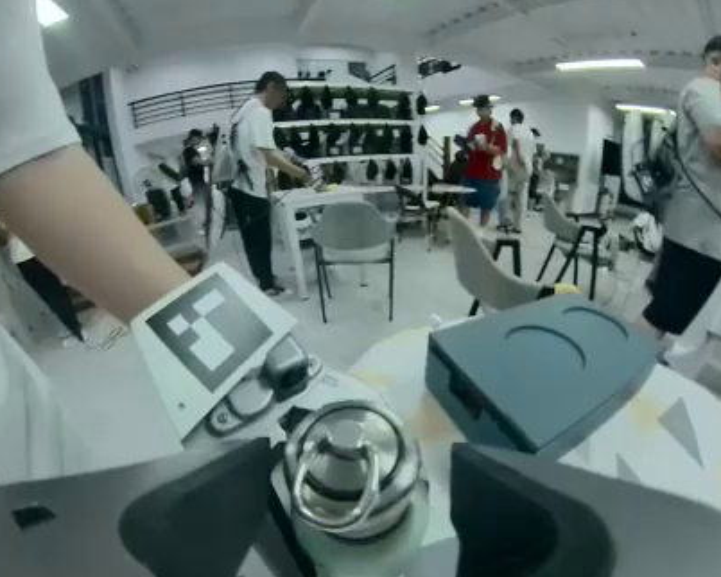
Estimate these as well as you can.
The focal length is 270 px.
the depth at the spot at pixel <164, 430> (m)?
1.038 m or so.
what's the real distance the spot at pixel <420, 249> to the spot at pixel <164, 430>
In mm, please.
roughly 2776 mm
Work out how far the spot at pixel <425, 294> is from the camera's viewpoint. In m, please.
Close to 2.105 m.
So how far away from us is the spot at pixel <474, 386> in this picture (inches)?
Its depth is about 8.0 in.
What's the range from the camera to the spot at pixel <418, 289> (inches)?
About 86.1 in from the camera.
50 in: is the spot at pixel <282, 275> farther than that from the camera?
yes
